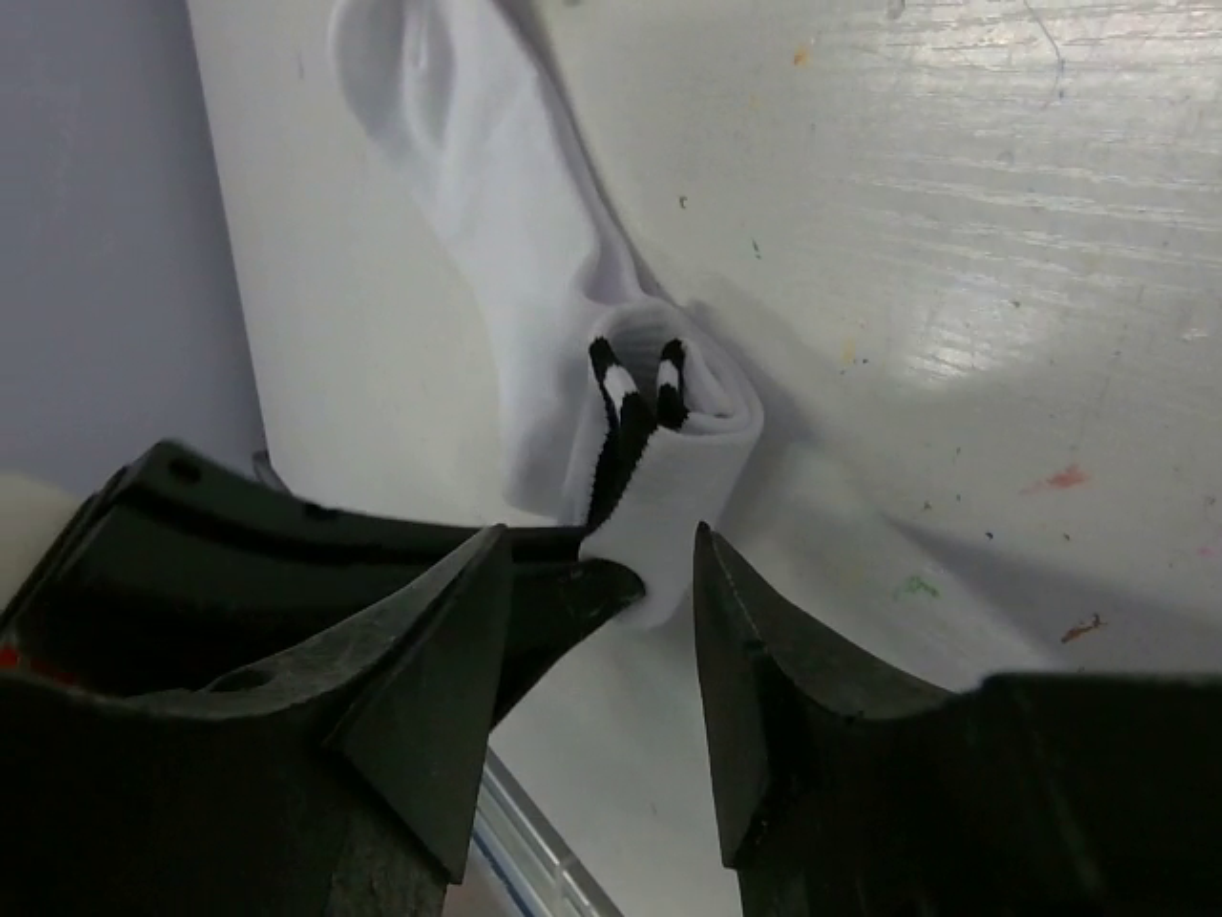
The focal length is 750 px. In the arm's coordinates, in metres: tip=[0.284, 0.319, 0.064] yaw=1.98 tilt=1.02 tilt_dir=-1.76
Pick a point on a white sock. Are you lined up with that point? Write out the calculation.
White sock: pixel (443, 85)
Where the gripper would land, going straight down: (778, 485)
Error right in the picture ~ -0.152 m
Error up in the picture ~ 0.095 m
Picture right, in the arm's axes = (cos(yaw), sin(yaw)) = (cos(1.98), sin(1.98)) = (-0.398, 0.917)
Picture up, in the arm's axes = (-sin(yaw), cos(yaw)) = (-0.917, -0.398)
Move = error right * picture right + error up * picture up = -0.152 * (-0.398, 0.917) + 0.095 * (-0.917, -0.398) = (-0.027, -0.177) m
Goal = tip + move = (0.284, 0.319) + (-0.027, -0.177) = (0.257, 0.142) m
Distance to move = sqrt((-0.027)**2 + (-0.177)**2) = 0.179 m
Lined up (within 0.02 m)? 0.179 >= 0.02, so no
